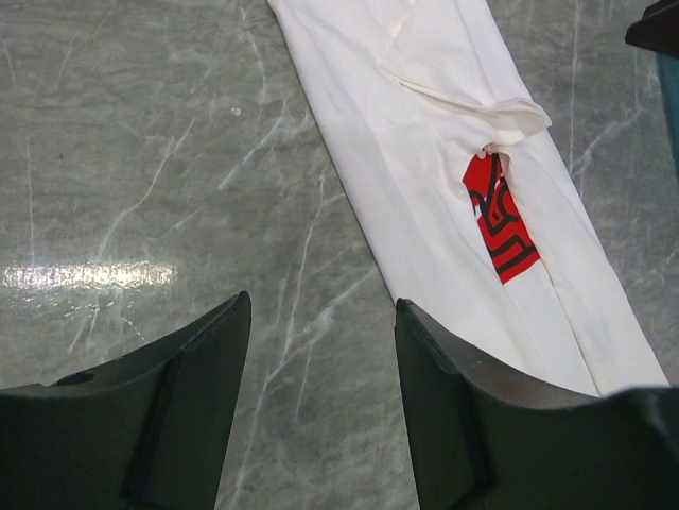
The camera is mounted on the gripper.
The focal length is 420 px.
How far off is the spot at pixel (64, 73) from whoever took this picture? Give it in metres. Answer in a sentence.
The spot at pixel (64, 73) has a depth from the camera of 0.29m.
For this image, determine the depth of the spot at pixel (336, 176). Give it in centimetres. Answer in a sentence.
The camera sees the spot at pixel (336, 176) at a depth of 36cm.
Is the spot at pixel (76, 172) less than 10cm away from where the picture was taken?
No
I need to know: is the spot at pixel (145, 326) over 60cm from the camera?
No
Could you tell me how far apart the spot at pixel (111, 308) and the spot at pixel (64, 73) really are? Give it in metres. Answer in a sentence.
Measured in 3D, the distance from the spot at pixel (111, 308) to the spot at pixel (64, 73) is 0.17m.
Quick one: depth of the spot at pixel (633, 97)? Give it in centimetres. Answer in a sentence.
The distance from the camera to the spot at pixel (633, 97) is 54cm.
